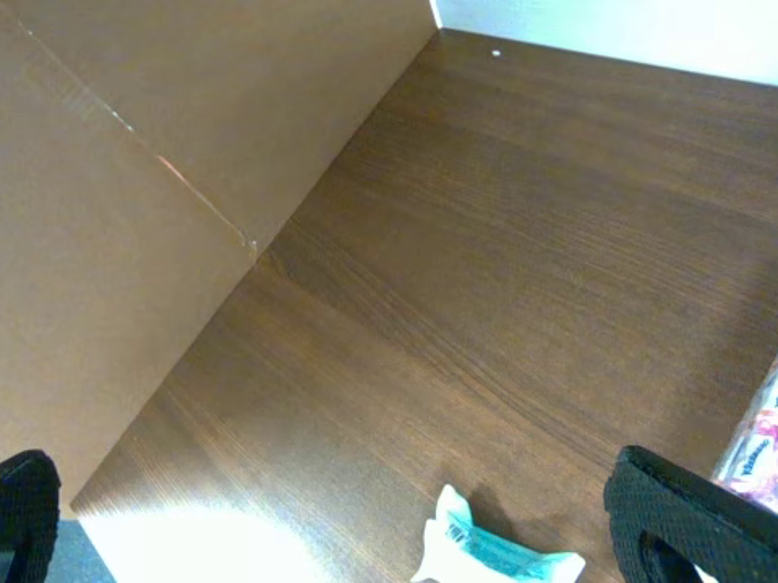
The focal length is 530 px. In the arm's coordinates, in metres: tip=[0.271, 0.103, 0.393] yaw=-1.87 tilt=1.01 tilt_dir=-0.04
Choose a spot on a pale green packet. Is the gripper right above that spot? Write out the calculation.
Pale green packet: at (469, 557)
Spot straight below the gripper: (538, 557)
Gap right in the image ≈ -0.049 m
Gap up in the image ≈ -0.001 m
Image right, in the arm's axes = (cos(yaw), sin(yaw)) = (cos(-1.87), sin(-1.87)) = (-0.295, -0.956)
Image up, in the arm's axes = (-sin(yaw), cos(yaw)) = (0.956, -0.295)
Move = gap right × image right + gap up × image up = -0.049 × (-0.295, -0.956) + (-0.001) × (0.956, -0.295) = (0.013, 0.047) m
New position = tip + move = (0.271, 0.103) + (0.013, 0.047) = (0.284, 0.150) m
Length of the move = √(0.013² + 0.047²) = 0.049 m
Lined up (within 0.02 m)? 0.049 ≥ 0.02, so no
